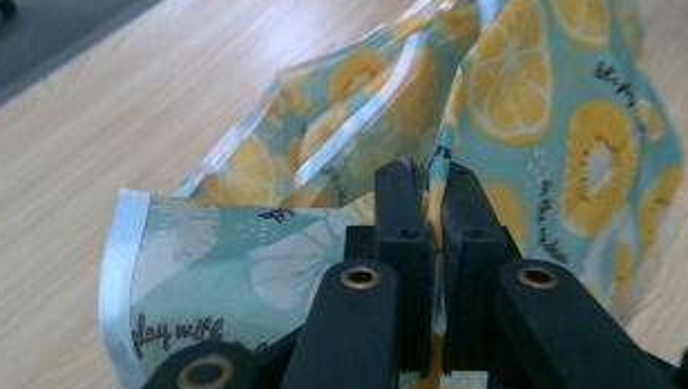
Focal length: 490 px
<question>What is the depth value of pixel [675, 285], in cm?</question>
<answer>25.3cm</answer>
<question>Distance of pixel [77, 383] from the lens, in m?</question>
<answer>0.277m</answer>
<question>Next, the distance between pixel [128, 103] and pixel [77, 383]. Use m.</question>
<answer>0.215m</answer>
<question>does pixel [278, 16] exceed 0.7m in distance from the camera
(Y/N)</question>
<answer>N</answer>
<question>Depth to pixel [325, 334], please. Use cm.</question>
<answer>6.2cm</answer>
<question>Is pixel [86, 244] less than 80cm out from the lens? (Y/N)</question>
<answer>Y</answer>
